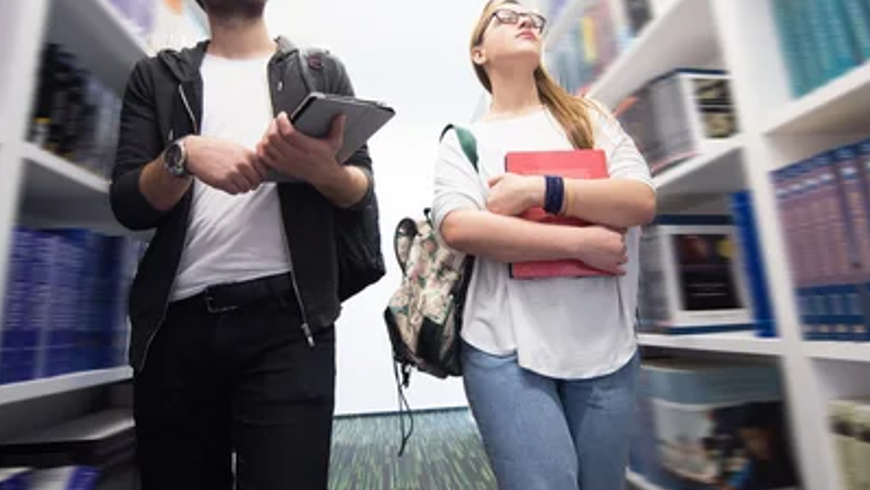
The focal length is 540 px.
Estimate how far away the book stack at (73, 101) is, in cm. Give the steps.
Endpoints: (48, 43), (106, 176)
True span ~ 32.6 cm
Span in the image = sqrt((106 - 48)**2 + (176 - 43)**2) = 145 px
Depth = focal length * true span / span in the image = 540 * 32.6 / 145 = 121.4 cm
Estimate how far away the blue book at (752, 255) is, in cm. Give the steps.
Endpoints: (738, 190), (768, 337)
True span ~ 32.9 cm
Span in the image = sqrt((768 - 738)**2 + (337 - 190)**2) = 150 px
Depth = focal length * true span / span in the image = 540 * 32.9 / 150 = 118.4 cm
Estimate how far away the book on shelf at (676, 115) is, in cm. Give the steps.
Endpoints: (626, 131), (729, 77)
True span ~ 30.3 cm
Span in the image = sqrt((729 - 626)**2 + (131 - 77)**2) = 116 px
Depth = focal length * true span / span in the image = 540 * 30.3 / 116 = 141.1 cm
